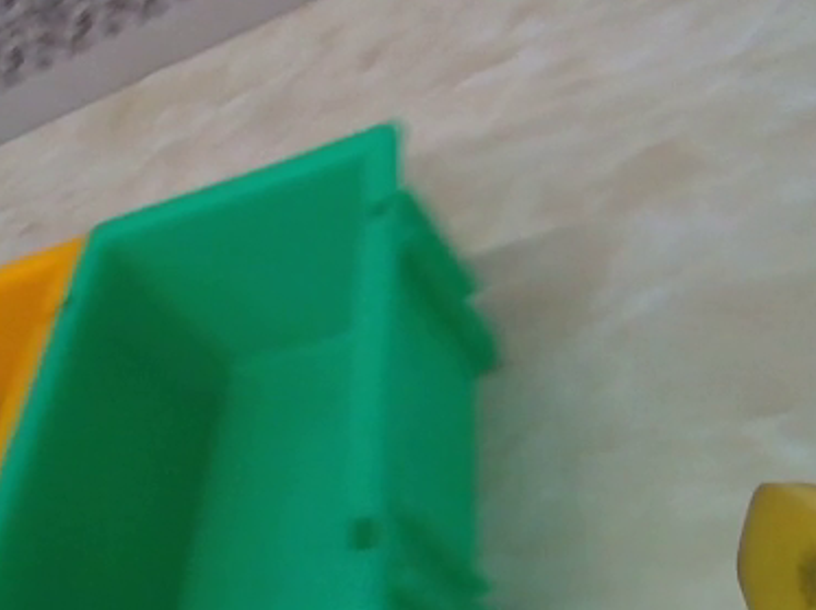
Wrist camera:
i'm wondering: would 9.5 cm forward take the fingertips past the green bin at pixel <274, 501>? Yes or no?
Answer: no
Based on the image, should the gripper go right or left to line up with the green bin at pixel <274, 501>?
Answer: left
